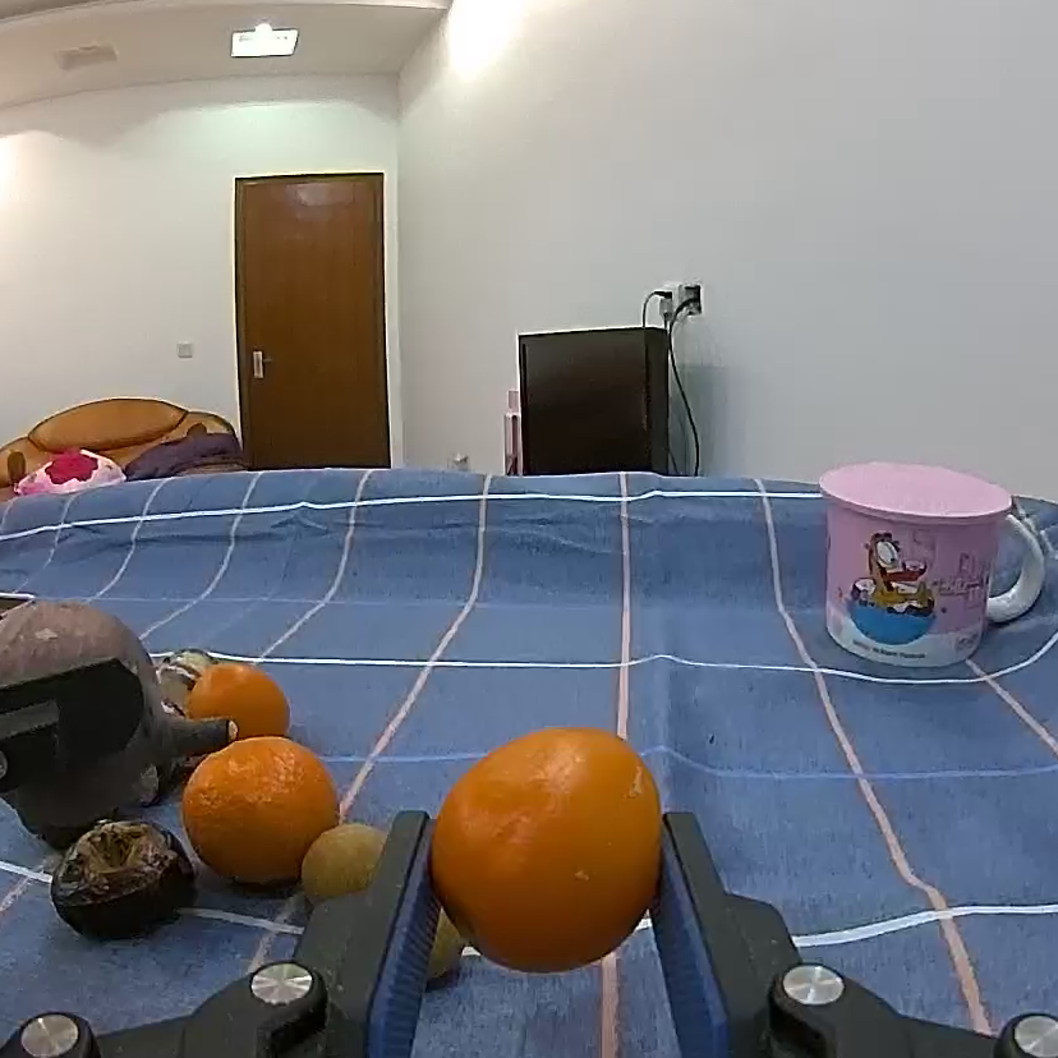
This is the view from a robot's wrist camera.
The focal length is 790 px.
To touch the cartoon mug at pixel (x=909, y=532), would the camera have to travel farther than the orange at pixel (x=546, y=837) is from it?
yes
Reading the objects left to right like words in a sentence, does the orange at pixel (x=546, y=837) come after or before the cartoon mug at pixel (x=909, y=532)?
before
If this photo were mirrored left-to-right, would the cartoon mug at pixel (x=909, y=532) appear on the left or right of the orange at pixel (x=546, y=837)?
left
